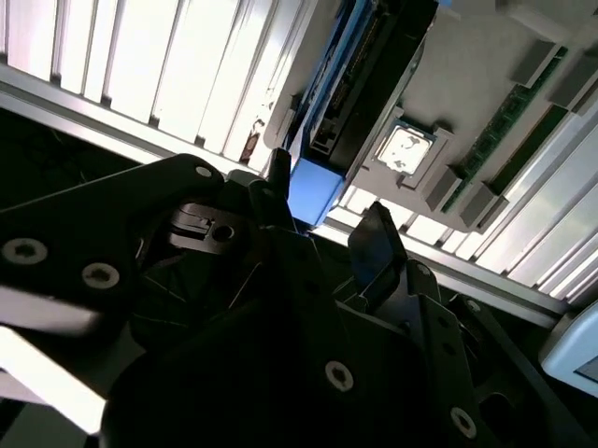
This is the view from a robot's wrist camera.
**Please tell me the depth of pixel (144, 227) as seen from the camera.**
The depth is 8.4 centimetres.

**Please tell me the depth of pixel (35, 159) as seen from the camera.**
The depth is 122.2 centimetres.

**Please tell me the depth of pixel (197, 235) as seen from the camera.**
The depth is 10.2 centimetres.

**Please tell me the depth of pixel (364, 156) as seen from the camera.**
The depth is 15.4 centimetres.

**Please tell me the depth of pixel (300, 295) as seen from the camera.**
The depth is 7.8 centimetres.

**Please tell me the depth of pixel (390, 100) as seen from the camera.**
The depth is 13.8 centimetres.

